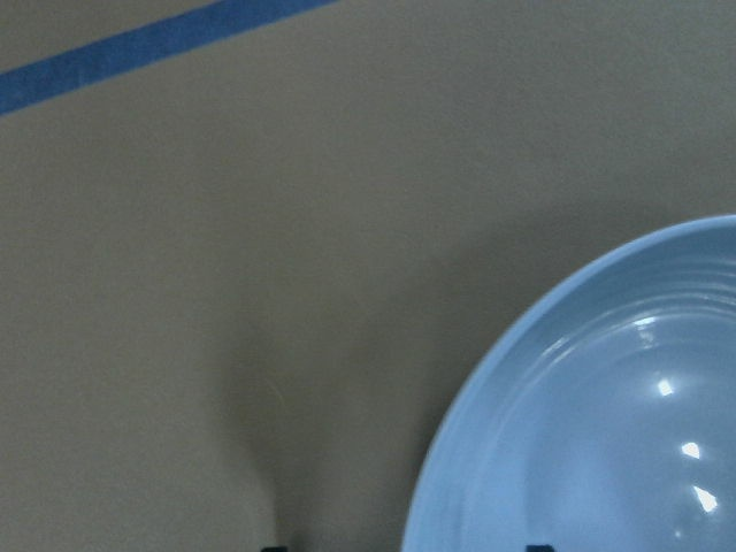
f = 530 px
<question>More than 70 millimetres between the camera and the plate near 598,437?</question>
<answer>Yes.</answer>
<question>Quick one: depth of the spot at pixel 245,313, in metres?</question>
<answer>Around 0.145 metres.</answer>
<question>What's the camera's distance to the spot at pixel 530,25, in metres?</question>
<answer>Around 0.159 metres.</answer>
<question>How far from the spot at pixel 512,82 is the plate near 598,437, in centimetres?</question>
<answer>Around 10.7 centimetres.</answer>
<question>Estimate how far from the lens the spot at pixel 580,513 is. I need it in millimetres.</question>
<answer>Around 155 millimetres.</answer>
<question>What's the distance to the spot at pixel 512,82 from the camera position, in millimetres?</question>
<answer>Around 158 millimetres.</answer>
